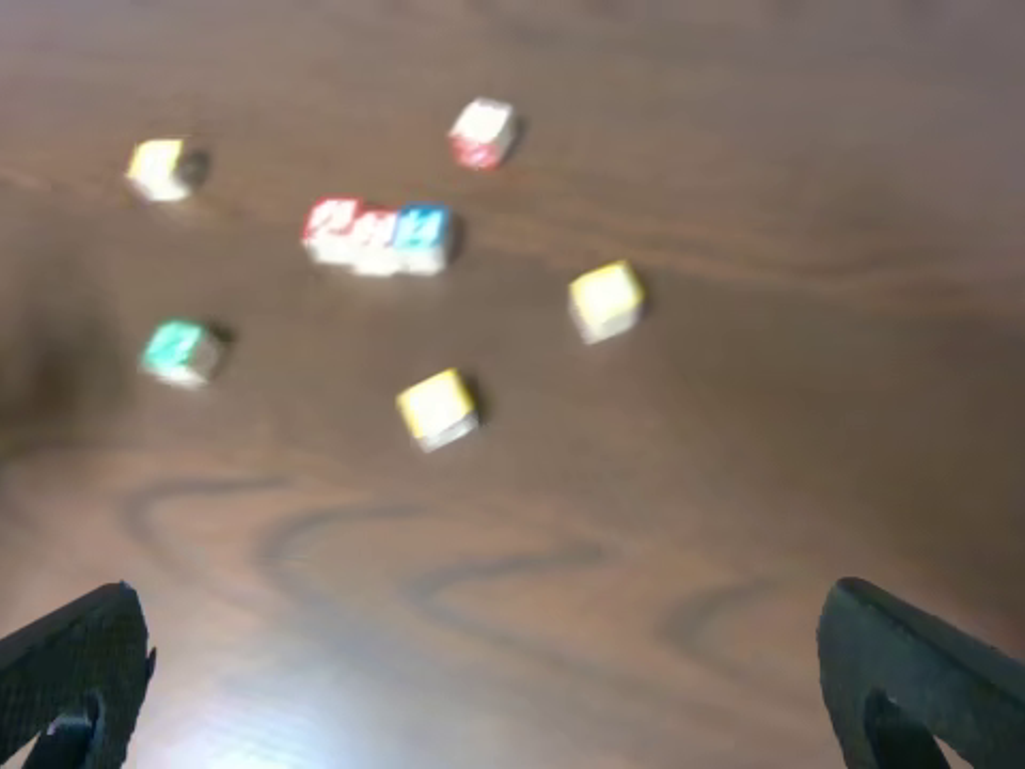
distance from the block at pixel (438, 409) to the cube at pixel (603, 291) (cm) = 12.0
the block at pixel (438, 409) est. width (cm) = 3.9
